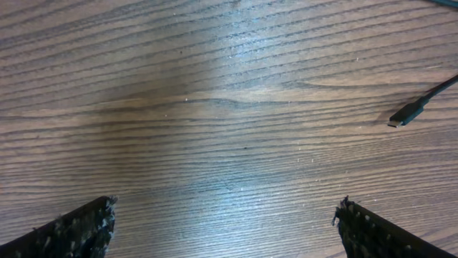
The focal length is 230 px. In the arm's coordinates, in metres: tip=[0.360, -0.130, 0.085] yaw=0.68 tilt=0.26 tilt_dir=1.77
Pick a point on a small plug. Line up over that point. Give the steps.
Small plug: at (404, 115)
Going straight down, the gripper lands at: (214, 145)
Error right in the picture: about 0.153 m
Error up in the picture: about 0.025 m
Picture right, in the arm's axes = (cos(yaw), sin(yaw)) = (cos(0.68), sin(0.68)) = (0.778, 0.629)
Picture up, in the arm's axes = (-sin(yaw), cos(yaw)) = (-0.629, 0.778)
Move = error right * picture right + error up * picture up = 0.153 * (0.778, 0.629) + 0.025 * (-0.629, 0.778) = (0.103, 0.116) m
Goal = tip + move = (0.360, -0.130) + (0.103, 0.116) = (0.463, -0.014) m
Distance to move = sqrt(0.103^2 + 0.116^2) = 0.155 m
Already lined up (within 0.02 m)? 0.155 >= 0.02, so no
